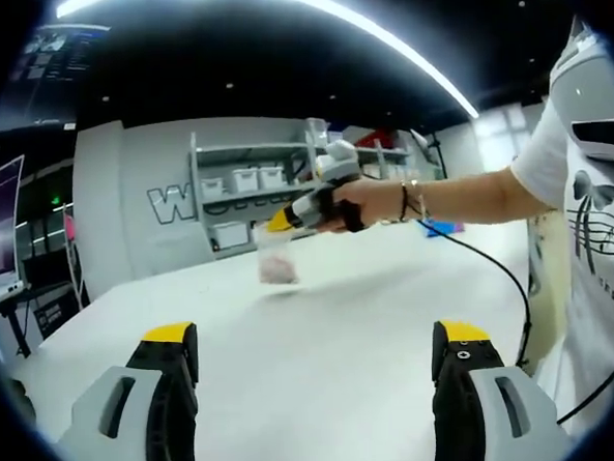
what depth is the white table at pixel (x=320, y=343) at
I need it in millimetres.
It's roughly 226mm from the lens.
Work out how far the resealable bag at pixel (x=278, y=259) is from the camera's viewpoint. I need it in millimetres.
Somewhere near 371mm.
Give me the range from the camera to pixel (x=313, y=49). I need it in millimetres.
It's about 2111mm away.
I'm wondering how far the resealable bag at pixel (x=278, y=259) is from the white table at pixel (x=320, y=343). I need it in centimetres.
My estimate is 18cm.
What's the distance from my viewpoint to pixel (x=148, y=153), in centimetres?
233cm or so.
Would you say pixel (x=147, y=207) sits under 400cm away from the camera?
Yes
